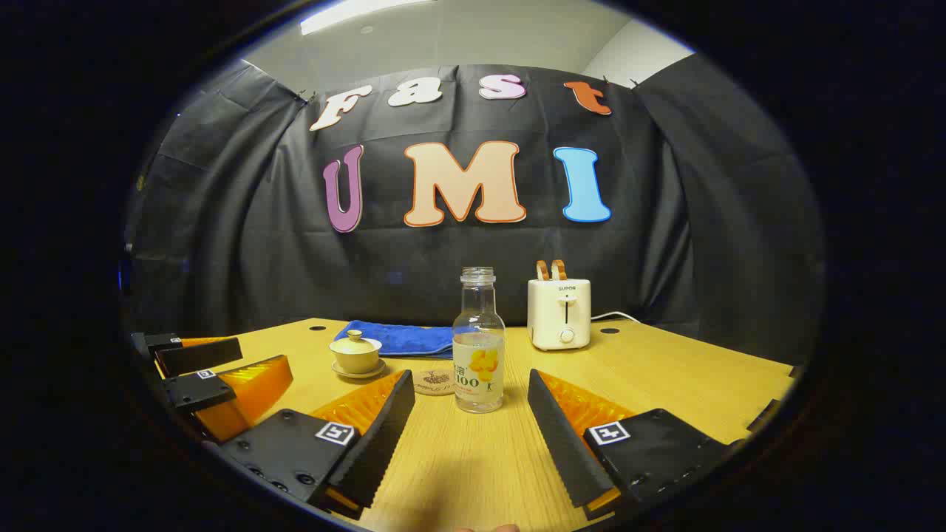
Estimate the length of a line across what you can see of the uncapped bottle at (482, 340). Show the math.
Real size ≈ 5.6 cm
Opposite edges: (453, 340), (504, 340)
Apparent size = 504 - 453 = 51 px
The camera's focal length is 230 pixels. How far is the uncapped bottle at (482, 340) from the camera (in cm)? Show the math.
Depth = focal length · real size / apparent size = 230 · 5.6 / 51 = 25.3 cm
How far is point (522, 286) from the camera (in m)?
0.70
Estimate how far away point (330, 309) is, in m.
0.71
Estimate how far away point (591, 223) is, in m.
0.67
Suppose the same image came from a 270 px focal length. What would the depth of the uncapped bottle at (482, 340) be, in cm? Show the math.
Depth = focal length · real size / apparent size = 270 · 5.6 / 51 = 29.6 cm
